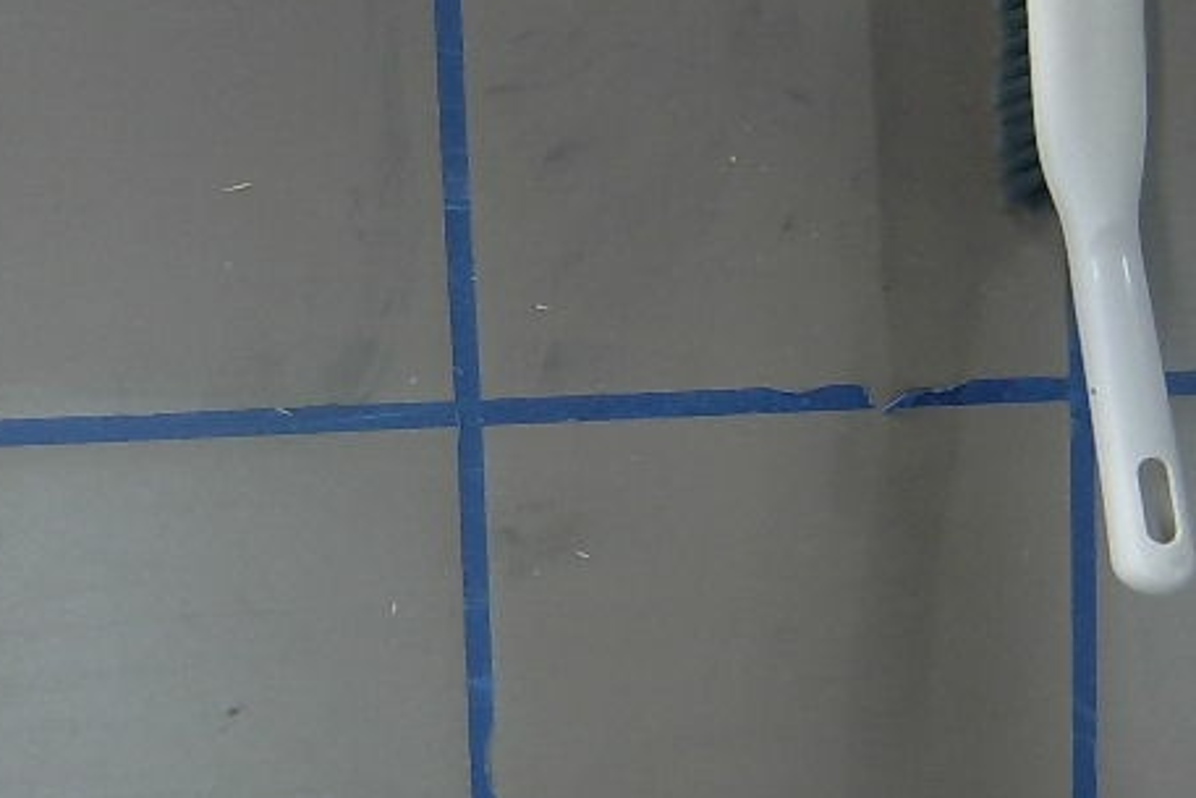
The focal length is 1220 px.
Okay, and how long is the brush handle at (1150, 545) (centimeters)? A rough figure will do. approx. 12 centimetres
Please tell me the depth of the brush handle at (1150, 545) as seen from the camera. Report lengths in centimeters. A rough figure will do. approx. 38 centimetres
